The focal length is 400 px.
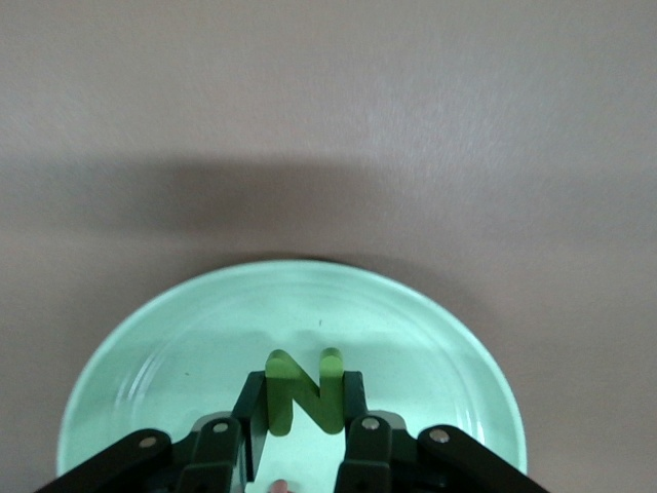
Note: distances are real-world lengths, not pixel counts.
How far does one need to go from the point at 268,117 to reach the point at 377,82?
4.7cm

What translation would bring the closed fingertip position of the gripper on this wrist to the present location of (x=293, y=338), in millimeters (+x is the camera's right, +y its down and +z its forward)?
(-6, -19, 14)

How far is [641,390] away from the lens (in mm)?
189

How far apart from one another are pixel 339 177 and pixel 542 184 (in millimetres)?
88

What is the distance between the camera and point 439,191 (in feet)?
0.558

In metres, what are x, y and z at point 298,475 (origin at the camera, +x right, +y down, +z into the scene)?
(-0.016, 0.110, 0.192)

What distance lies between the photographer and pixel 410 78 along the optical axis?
0.161 m

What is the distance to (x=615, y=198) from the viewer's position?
17.1cm

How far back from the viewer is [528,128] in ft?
0.542

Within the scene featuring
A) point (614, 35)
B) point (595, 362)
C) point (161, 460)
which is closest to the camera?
point (161, 460)

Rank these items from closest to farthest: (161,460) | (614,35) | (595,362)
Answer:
(161,460) → (614,35) → (595,362)

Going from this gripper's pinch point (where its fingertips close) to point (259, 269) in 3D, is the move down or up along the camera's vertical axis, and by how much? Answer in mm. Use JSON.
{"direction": "up", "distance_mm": 52}

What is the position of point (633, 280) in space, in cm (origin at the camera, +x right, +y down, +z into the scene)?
(13.8, 1.5, 17.9)

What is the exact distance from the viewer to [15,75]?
6.29 inches

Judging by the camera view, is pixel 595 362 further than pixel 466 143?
Yes

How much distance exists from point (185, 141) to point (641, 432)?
0.254m

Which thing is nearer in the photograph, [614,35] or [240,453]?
[240,453]

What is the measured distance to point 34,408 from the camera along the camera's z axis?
0.188 meters

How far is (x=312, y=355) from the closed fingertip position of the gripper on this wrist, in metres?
0.020

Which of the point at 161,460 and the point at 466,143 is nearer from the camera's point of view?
the point at 161,460

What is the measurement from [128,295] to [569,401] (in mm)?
213

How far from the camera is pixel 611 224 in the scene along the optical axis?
173 mm

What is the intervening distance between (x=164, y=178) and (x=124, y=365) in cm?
8.1

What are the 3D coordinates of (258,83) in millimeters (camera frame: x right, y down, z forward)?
(-30, -67, 161)

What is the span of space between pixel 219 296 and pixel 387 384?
86mm

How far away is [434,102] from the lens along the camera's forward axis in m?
0.163

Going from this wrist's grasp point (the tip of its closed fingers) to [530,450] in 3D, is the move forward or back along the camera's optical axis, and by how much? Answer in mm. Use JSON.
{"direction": "forward", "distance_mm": 32}
